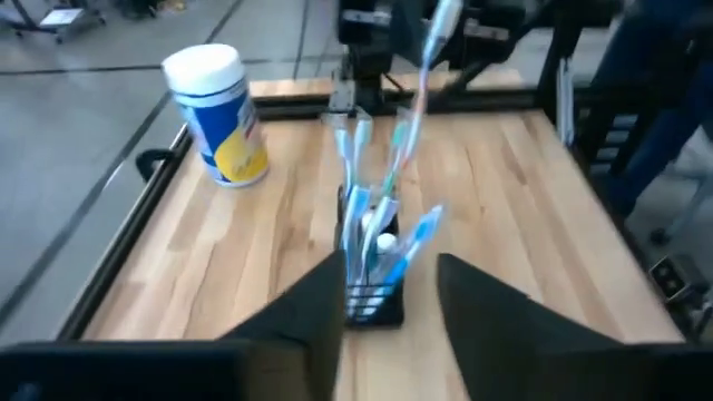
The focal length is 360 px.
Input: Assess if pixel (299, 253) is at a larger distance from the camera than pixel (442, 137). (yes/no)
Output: no
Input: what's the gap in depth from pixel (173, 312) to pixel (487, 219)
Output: approximately 11.1 centimeters
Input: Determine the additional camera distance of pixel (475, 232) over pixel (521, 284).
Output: approximately 8.2 centimeters
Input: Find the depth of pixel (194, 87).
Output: approximately 55.6 centimeters
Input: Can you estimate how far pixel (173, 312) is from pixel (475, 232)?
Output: approximately 49.3 centimeters
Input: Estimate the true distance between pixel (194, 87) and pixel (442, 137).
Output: approximately 53.6 centimeters
